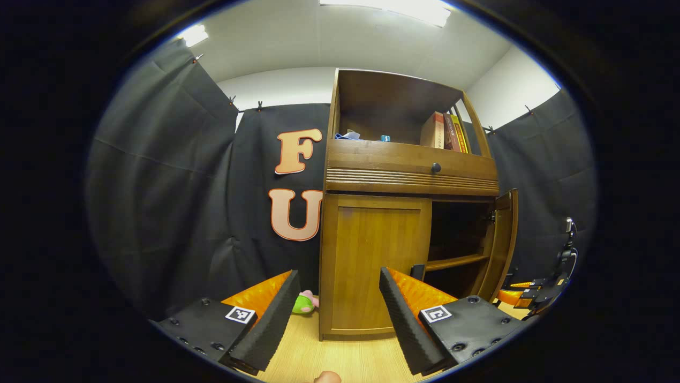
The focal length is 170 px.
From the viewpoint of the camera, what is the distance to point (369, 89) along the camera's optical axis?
66.2 cm

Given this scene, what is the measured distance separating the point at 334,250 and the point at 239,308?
13.55 inches

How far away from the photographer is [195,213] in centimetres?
58.7

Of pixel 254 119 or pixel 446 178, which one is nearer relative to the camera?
pixel 446 178

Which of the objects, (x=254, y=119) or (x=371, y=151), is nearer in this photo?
(x=371, y=151)

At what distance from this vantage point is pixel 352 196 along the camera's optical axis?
41.2 centimetres

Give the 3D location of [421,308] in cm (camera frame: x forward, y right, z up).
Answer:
(7.2, 5.0, -8.1)

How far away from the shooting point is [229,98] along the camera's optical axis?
780 mm

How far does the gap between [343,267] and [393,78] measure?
33.05 inches

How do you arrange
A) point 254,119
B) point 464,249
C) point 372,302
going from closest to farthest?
point 372,302 → point 464,249 → point 254,119

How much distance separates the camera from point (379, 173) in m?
0.416

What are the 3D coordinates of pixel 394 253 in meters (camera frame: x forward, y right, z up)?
(0.400, 0.142, -0.181)

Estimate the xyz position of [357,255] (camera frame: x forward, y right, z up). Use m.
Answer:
(0.398, 0.045, -0.180)

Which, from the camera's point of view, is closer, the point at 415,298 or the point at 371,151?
the point at 415,298

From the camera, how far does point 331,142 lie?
433mm

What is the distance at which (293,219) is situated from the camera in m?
0.864

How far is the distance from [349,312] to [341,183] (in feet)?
1.387

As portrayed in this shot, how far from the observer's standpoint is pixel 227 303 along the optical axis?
6.9 centimetres

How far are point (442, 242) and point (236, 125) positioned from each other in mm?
1460

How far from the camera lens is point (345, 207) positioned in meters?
0.411

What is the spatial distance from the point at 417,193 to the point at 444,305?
1.246 ft

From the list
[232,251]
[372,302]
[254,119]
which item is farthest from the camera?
[254,119]

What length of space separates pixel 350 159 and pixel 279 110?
2.950ft
